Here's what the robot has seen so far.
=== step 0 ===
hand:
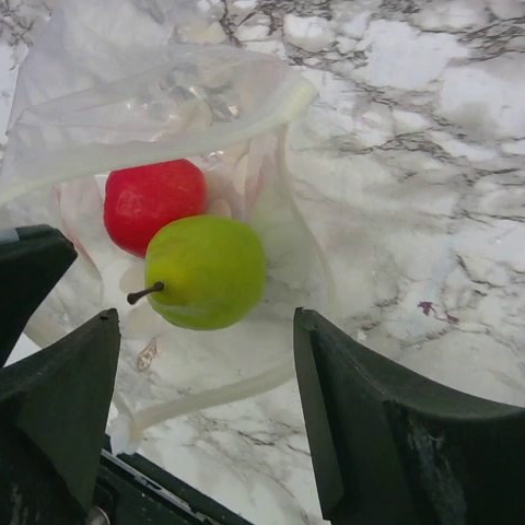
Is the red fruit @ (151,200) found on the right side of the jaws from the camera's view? No
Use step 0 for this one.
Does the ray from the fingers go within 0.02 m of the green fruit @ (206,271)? No
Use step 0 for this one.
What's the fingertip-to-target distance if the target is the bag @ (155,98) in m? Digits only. 0.259
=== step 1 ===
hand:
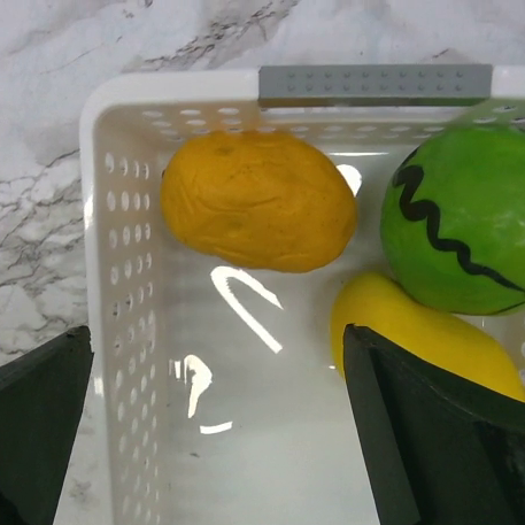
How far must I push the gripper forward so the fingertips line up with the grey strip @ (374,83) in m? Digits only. 0.069
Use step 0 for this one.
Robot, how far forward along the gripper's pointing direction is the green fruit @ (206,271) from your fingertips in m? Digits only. 0.060
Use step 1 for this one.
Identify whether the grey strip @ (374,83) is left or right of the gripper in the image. right
